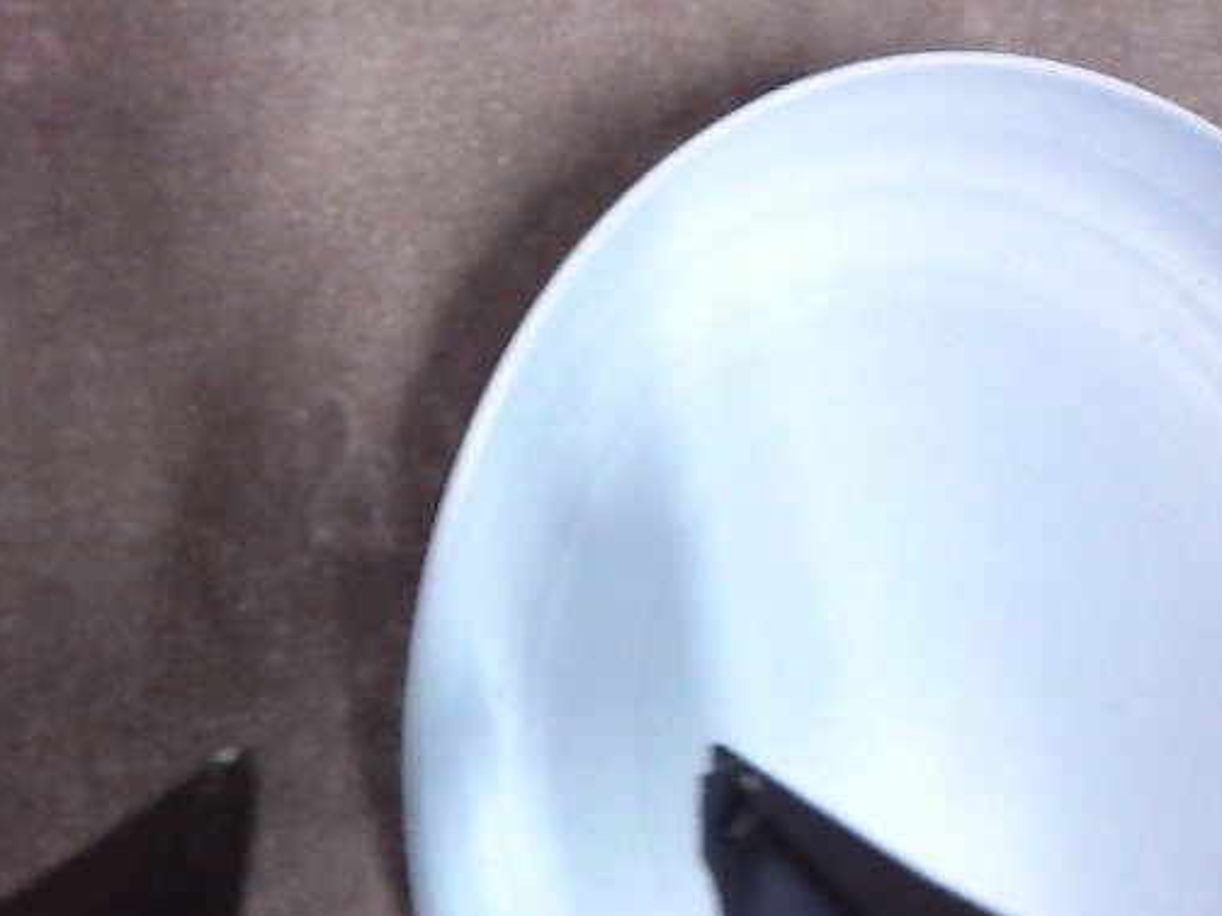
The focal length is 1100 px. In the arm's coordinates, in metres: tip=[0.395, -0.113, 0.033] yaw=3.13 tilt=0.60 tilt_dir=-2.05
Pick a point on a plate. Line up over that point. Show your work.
Plate: at (844, 482)
Spot straight below the gripper: (447, 783)
Offset right in the picture ≈ 0.068 m
Offset up in the picture ≈ 0.046 m
Picture right, in the arm's axes = (cos(yaw), sin(yaw)) = (cos(3.13), sin(3.13)) = (-1.000, 0.012)
Picture up, in the arm's axes = (-sin(yaw), cos(yaw)) = (-0.012, -1.000)
Move = offset right × picture right + offset up × picture up = 0.068 × (-1.000, 0.012) + 0.046 × (-0.012, -1.000) = (-0.069, -0.045) m
Goal = tip + move = (0.395, -0.113) + (-0.069, -0.045) = (0.326, -0.158) m
Distance to move = √((-0.069)² + (-0.045)²) = 0.082 m
Lined up before the move (within 0.02 m)? 0.082 ≥ 0.02, so no
